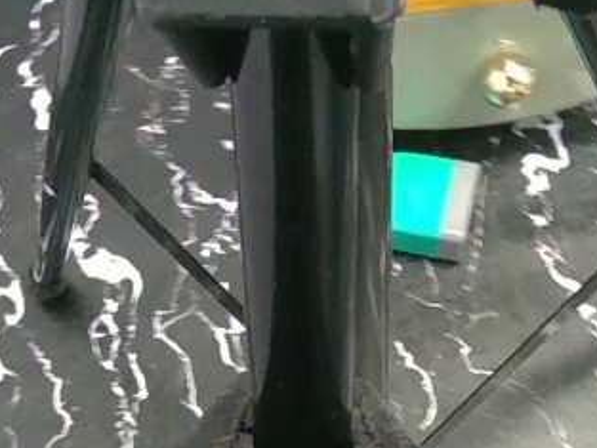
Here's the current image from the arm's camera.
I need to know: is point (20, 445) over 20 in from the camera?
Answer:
No.
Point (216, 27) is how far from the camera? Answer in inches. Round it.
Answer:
It's roughly 3 in from the lens.
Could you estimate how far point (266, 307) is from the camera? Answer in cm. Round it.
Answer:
It's roughly 10 cm from the lens.
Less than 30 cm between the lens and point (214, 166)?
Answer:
No.
